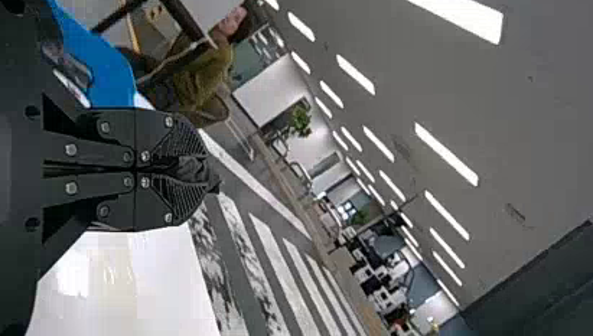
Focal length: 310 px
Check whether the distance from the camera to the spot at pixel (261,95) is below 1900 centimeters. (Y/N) Y.
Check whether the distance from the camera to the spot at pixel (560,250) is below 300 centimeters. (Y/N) Y.
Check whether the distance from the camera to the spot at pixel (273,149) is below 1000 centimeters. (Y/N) Y.
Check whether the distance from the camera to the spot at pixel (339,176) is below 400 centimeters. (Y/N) N.
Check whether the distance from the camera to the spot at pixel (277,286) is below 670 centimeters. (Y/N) Y.
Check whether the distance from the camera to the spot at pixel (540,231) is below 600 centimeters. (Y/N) Y.
